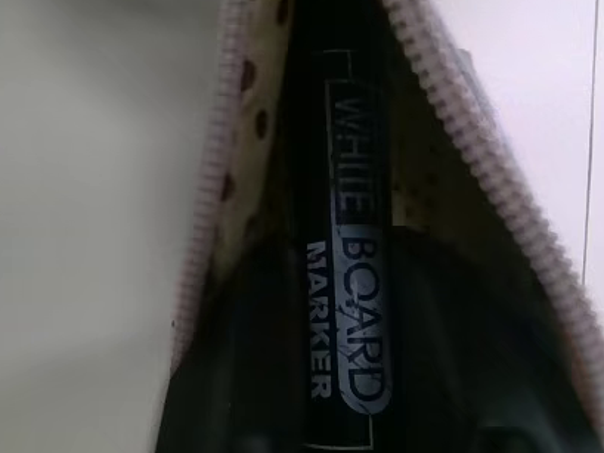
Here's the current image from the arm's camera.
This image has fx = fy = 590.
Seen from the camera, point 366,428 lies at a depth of 3 inches.
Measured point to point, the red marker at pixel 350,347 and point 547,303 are 1 inch apart.
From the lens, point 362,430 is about 3 inches away.
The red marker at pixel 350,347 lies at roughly 3 inches from the camera.
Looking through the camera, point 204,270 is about 3 inches away.
